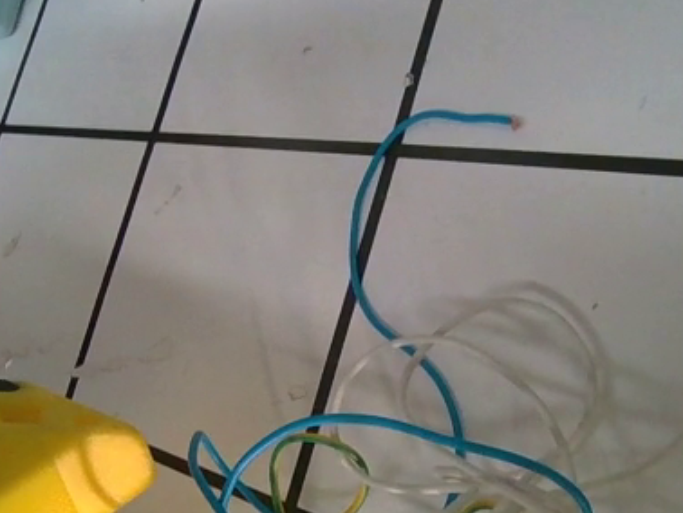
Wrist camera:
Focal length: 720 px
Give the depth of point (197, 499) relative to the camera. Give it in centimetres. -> Depth: 19.7 cm.
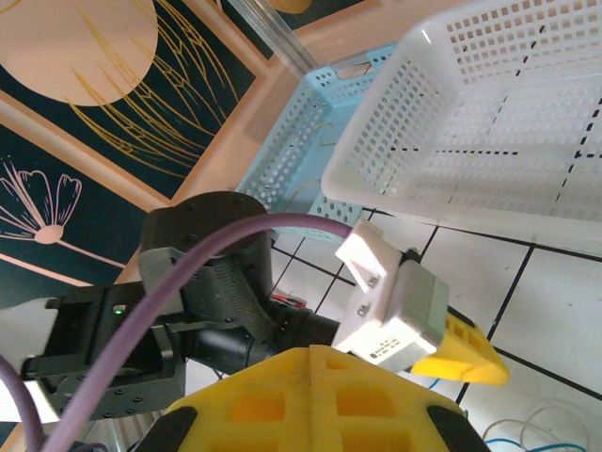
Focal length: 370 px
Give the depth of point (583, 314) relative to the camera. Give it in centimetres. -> Depth: 28.1 cm.
